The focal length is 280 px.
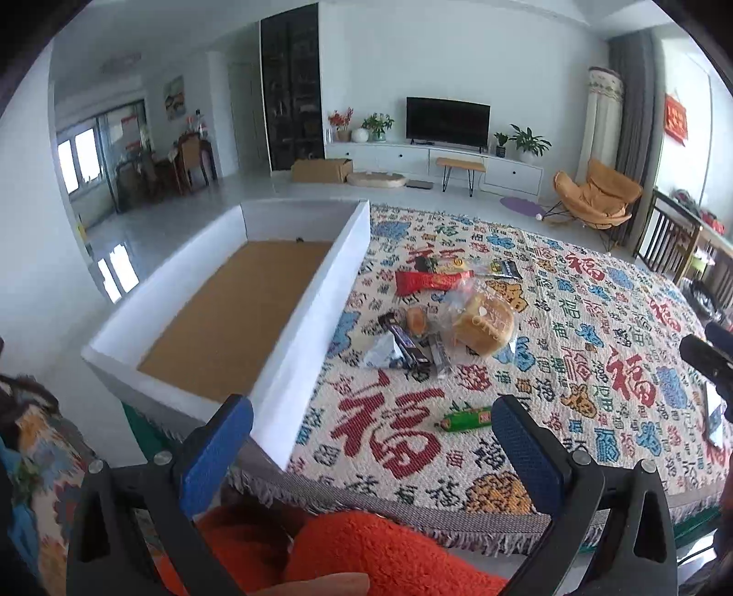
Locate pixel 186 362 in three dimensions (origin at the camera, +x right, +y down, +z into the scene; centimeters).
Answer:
(-27.1, 6.9, 34.7)

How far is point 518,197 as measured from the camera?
243.9 centimetres

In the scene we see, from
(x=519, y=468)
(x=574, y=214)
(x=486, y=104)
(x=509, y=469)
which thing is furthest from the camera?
(x=486, y=104)

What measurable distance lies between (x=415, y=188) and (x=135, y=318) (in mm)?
2658

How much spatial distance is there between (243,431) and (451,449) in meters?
0.24

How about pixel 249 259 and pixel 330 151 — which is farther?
pixel 330 151

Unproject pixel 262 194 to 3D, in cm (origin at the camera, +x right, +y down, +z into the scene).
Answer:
(-114.6, -128.3, 264.4)

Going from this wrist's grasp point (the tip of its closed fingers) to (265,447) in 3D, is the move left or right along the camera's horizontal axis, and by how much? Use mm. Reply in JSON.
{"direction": "left", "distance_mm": 90}

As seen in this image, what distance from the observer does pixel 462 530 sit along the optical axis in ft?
0.65

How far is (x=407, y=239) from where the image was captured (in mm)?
615

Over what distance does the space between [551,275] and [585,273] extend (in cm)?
12.1

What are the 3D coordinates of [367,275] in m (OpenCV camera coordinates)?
(-0.006, -0.073, 0.506)

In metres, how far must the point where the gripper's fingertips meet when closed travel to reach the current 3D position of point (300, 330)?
0.15

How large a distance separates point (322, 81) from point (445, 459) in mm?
3394

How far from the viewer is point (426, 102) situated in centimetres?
225.8

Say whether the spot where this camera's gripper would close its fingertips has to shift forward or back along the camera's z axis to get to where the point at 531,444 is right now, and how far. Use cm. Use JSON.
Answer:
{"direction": "back", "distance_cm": 5.9}

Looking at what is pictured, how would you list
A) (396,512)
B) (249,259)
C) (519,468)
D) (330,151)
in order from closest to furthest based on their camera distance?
(519,468)
(396,512)
(249,259)
(330,151)

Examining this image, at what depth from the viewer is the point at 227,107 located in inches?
119.29

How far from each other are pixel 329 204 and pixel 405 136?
270.8 centimetres

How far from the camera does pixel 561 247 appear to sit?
61.5 centimetres

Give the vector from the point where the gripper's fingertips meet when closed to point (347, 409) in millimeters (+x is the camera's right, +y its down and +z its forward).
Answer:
(-26, 72, 178)

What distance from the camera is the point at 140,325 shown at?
0.34 metres

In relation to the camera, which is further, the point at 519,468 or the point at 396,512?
the point at 396,512

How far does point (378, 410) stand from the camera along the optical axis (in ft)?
1.01

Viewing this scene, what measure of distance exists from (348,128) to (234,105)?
2250mm

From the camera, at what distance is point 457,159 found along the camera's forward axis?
2.42 metres

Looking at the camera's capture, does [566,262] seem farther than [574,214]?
No
